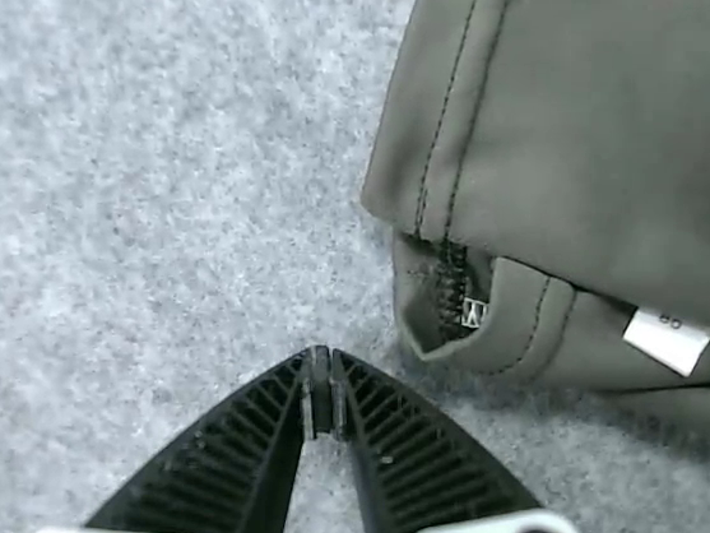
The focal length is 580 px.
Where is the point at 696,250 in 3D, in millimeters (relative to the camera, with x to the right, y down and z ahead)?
(70, -3, 119)

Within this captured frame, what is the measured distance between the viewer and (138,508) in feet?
0.27

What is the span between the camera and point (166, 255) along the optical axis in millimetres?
132

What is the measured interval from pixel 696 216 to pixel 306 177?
3.23 inches

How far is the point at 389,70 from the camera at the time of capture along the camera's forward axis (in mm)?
129

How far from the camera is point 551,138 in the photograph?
12.0 centimetres

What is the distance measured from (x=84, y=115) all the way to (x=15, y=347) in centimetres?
5.6

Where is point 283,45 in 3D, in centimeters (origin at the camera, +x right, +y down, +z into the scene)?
(-1.6, -4.9, 12.9)

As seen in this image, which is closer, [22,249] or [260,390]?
[260,390]

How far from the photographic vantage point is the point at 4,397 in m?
0.14

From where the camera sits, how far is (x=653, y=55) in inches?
4.81

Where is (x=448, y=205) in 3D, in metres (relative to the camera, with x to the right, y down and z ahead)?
(0.019, -0.013, 0.121)

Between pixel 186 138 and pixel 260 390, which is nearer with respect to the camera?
pixel 260 390

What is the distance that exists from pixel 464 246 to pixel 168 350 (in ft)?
0.23

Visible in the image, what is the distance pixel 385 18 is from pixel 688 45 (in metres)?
0.06

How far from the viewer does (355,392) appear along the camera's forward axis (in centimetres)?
11.0

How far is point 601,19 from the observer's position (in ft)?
0.40

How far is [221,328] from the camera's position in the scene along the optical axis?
133 mm

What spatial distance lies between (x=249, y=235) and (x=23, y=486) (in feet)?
0.26

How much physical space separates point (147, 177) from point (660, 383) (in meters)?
0.12
